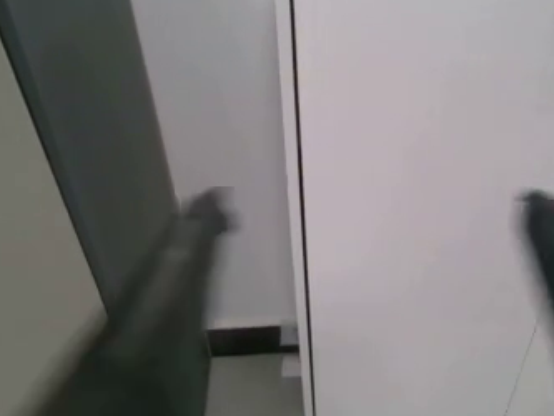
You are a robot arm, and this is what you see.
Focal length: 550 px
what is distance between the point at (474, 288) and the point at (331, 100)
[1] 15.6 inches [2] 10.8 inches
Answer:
2
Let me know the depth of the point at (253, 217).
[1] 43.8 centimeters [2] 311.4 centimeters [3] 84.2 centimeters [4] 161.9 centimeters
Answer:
3
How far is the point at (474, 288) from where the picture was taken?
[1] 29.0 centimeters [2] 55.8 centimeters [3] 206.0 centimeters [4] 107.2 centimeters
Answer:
2
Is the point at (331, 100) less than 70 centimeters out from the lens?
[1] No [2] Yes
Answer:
2
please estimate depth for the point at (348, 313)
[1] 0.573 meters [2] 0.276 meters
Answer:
1
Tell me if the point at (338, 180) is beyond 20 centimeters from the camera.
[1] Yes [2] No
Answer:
1
